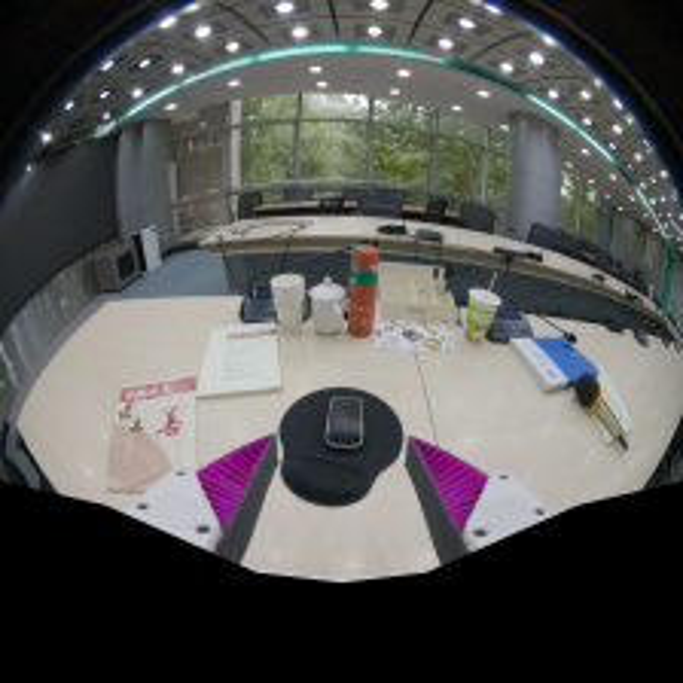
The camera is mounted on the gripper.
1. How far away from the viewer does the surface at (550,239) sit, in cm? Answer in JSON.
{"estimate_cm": 257}
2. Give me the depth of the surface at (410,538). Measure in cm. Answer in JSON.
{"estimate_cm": 28}
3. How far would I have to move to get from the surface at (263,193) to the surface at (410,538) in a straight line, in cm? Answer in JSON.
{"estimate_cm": 547}
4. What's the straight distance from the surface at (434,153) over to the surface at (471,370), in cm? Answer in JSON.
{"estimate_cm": 530}
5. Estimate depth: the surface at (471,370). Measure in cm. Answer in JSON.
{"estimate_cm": 58}
